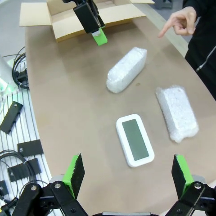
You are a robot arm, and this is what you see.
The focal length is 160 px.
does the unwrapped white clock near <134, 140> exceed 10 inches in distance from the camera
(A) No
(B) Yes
B
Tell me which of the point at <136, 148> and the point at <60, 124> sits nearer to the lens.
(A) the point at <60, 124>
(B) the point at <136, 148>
B
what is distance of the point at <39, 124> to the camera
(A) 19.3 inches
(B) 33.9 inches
A
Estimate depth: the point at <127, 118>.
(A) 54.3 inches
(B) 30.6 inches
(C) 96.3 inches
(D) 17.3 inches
D
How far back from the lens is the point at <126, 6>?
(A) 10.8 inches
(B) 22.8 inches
B
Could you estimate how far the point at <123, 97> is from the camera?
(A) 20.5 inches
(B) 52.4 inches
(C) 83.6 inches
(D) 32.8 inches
A
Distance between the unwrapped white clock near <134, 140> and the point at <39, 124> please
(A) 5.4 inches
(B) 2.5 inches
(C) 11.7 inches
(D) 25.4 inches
C
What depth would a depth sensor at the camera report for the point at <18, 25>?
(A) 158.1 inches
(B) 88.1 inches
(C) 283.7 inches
B
